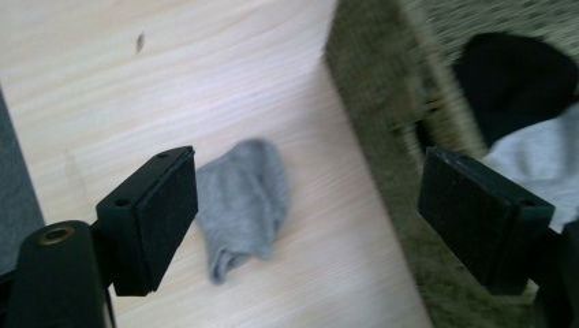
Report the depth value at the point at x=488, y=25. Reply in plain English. Maybe 253 millimetres.
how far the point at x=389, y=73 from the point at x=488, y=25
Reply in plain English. I get 167 millimetres.
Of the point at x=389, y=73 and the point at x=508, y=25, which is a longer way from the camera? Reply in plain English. The point at x=508, y=25 is further away.
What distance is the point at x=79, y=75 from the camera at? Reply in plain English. It's 234 millimetres away.
